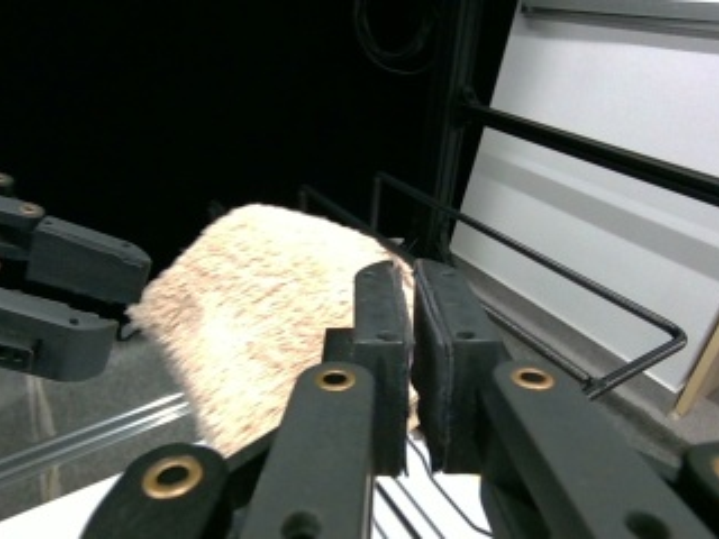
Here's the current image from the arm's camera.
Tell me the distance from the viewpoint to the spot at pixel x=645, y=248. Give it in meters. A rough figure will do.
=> 1.23 m
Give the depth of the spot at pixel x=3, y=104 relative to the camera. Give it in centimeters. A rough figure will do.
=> 92 cm
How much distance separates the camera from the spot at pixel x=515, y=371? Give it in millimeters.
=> 73 mm
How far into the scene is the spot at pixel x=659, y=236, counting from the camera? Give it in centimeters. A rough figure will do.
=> 119 cm
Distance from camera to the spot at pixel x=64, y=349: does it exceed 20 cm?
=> no
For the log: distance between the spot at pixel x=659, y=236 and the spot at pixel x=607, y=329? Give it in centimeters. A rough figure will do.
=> 31 cm
